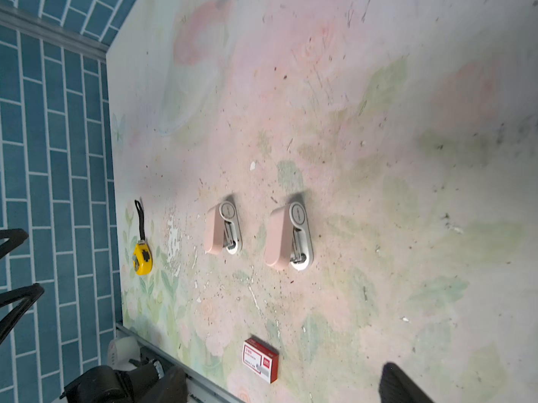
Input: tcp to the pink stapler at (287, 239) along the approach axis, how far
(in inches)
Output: 6.2 inches or so.
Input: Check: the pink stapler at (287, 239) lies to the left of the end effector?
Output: Nope.
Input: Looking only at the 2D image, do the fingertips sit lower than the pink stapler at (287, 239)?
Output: Yep.
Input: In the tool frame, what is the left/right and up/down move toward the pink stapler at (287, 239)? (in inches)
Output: It's 0.4 inches right and 1.2 inches down in the gripper's frame.
